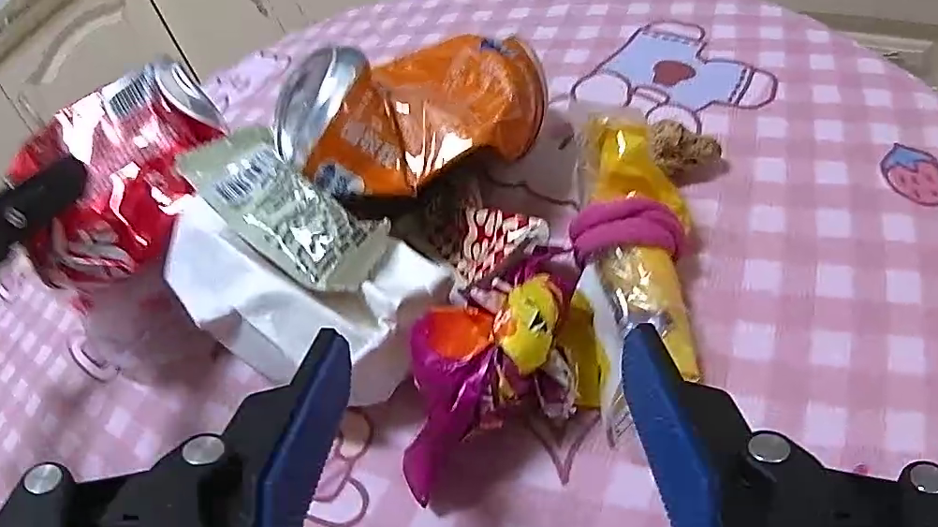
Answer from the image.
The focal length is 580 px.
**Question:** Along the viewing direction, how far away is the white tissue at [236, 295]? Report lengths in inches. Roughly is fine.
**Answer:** Close to 6 in.

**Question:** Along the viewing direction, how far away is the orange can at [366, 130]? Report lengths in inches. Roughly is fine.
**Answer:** Close to 7 in.

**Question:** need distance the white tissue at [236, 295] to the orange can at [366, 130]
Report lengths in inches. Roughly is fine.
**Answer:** roughly 3 in

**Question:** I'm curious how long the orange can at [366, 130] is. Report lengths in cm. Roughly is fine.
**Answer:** Around 9 cm long.

